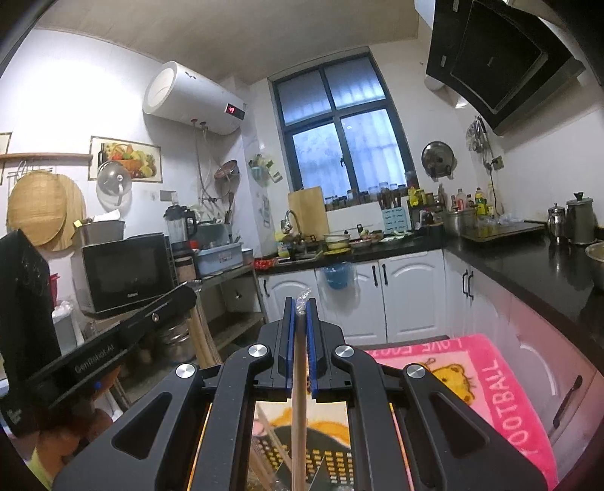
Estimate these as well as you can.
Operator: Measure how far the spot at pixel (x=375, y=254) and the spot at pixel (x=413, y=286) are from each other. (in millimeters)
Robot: Roughly 307 mm.
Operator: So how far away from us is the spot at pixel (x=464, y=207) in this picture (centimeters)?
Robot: 123.2 cm from the camera.
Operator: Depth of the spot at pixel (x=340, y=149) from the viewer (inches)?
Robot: 78.4 in, roughly.
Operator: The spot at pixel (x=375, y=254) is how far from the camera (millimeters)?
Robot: Approximately 1334 mm.
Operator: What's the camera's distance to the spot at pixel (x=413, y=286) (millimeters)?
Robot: The spot at pixel (x=413, y=286) sits about 1266 mm away.
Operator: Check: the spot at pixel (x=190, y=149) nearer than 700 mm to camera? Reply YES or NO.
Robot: NO
